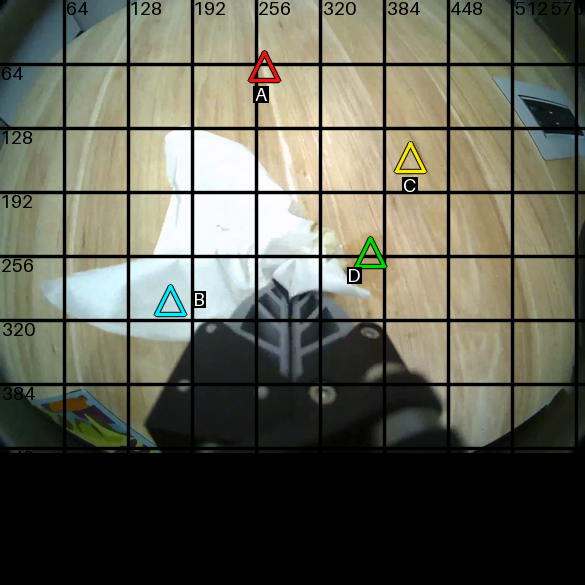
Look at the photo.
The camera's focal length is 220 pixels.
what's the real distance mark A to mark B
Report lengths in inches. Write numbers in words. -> Nine inches.
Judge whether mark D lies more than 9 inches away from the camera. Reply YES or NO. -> NO.
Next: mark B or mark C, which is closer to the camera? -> Mark B.
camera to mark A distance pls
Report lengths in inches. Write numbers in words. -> Eight inches.
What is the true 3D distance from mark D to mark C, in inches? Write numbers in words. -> Three inches.
